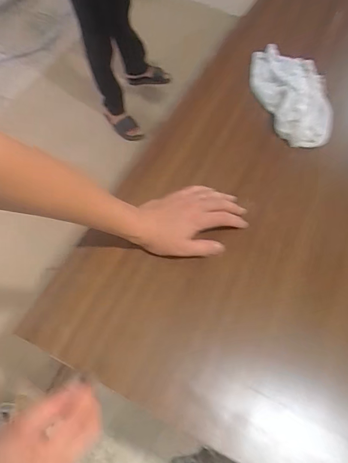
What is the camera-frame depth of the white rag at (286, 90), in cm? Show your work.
Edges: (267, 44), (324, 145)
Physical size across the view ≈ 23.0 cm
Size in pixels = √((324 - 267)² + (145 - 44)²) = 116 px
Focal length ≈ 340 px
Depth = focal length × physical size / size in pixels = 340 × 23.0 / 116 = 67.4 cm
